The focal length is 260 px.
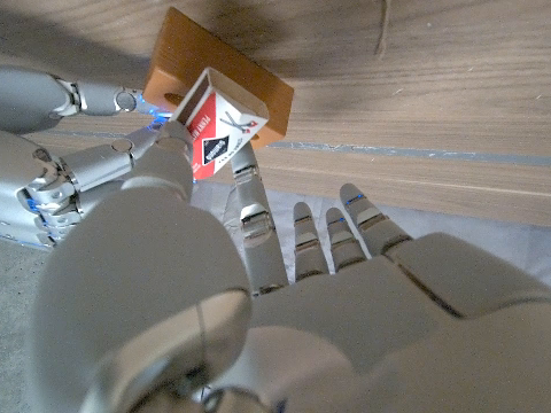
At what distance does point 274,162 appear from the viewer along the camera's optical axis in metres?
0.396

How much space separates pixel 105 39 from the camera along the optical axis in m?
0.196

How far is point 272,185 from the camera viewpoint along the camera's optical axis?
0.551m

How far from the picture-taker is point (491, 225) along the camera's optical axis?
0.475m

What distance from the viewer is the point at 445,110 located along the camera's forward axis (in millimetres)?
198

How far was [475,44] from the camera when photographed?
13.9cm

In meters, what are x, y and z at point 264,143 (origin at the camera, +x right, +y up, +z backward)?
(-0.010, 0.050, -0.223)

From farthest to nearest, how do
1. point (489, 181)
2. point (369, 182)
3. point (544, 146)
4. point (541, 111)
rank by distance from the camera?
point (369, 182) > point (489, 181) > point (544, 146) > point (541, 111)

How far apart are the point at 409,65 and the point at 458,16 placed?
0.036 metres

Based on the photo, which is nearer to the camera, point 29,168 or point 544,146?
point 29,168

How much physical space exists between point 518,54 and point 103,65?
30.3 centimetres

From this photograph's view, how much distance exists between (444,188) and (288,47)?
30.6 cm

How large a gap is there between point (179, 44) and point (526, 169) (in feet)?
1.083

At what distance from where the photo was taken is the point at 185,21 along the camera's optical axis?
159 mm

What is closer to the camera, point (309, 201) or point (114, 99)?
point (114, 99)

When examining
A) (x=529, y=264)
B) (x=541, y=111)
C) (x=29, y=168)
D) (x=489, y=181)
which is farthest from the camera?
(x=529, y=264)

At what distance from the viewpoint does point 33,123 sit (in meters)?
0.174

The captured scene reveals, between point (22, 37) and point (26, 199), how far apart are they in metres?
0.155

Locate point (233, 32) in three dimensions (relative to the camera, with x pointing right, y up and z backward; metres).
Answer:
(-0.027, 0.102, -0.165)

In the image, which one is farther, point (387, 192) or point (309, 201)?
point (309, 201)

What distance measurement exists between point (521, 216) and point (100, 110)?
0.568 meters

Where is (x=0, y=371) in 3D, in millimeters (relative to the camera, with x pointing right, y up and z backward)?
(-792, -437, -713)

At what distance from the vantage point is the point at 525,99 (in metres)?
0.171
